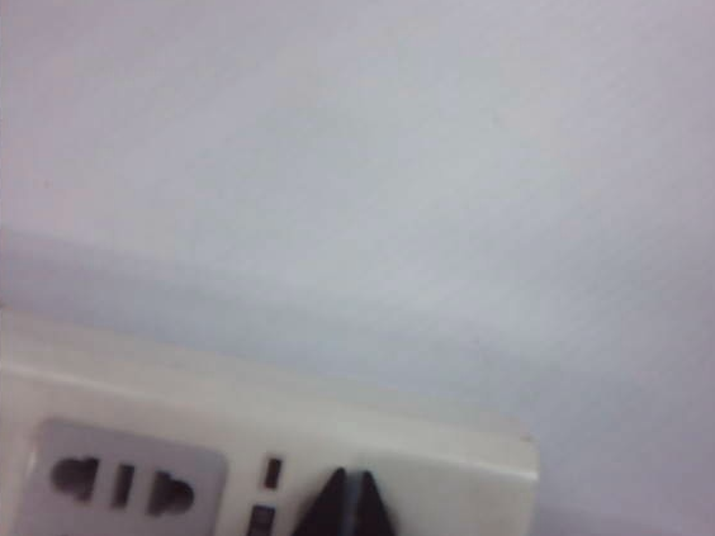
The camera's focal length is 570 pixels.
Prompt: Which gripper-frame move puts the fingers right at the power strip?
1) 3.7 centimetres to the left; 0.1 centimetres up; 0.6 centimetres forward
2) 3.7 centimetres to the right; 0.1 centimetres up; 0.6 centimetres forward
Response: 1

